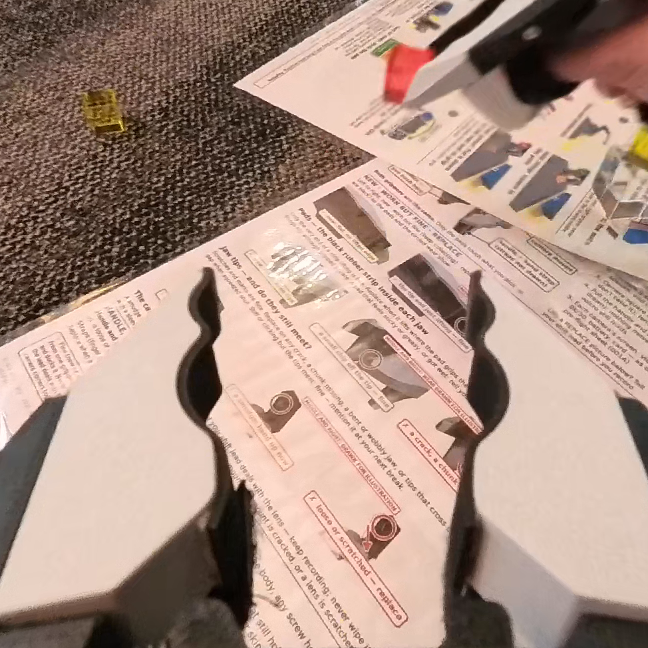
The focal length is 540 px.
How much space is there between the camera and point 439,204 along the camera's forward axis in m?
0.40

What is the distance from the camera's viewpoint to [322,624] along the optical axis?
246 mm

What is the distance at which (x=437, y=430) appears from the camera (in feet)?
0.98

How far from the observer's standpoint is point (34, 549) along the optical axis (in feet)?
0.22

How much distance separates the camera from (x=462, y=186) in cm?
41.3

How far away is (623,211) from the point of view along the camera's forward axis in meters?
0.39

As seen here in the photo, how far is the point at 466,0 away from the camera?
0.58 metres

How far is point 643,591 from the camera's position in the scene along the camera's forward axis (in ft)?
0.20

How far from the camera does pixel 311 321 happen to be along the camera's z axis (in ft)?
1.13
